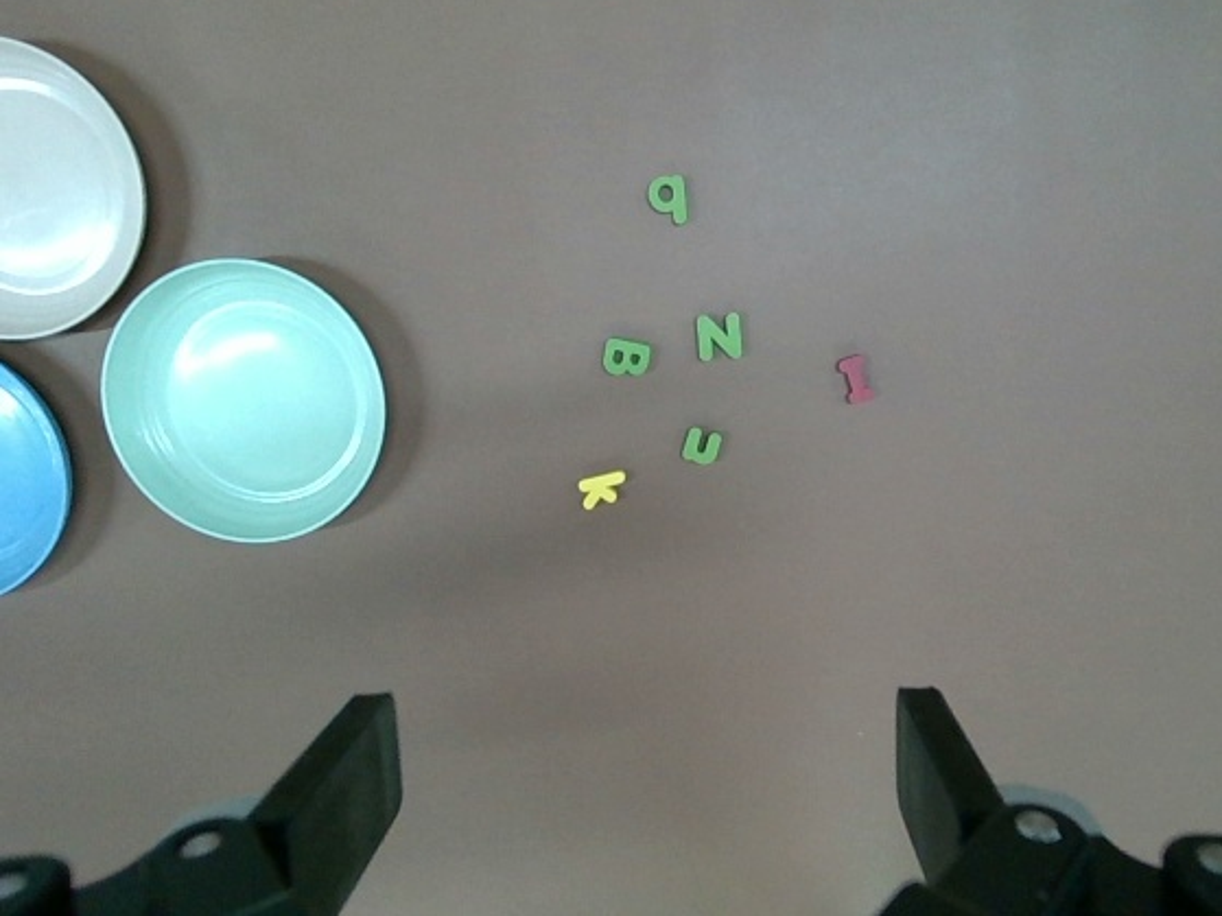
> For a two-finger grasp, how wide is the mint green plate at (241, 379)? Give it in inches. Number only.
7.8
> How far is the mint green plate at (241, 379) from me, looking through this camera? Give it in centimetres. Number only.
59.3
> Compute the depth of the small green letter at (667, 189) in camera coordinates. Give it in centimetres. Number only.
57.1
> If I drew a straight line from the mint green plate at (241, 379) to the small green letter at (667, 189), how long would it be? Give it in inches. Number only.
12.9
